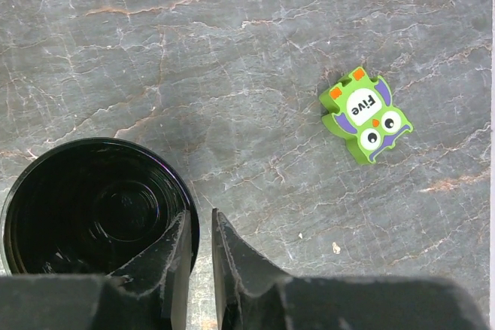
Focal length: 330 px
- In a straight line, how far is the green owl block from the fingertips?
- approx 18.2 cm
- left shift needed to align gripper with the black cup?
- yep
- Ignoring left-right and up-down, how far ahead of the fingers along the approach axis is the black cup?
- I'd say 4.5 cm.
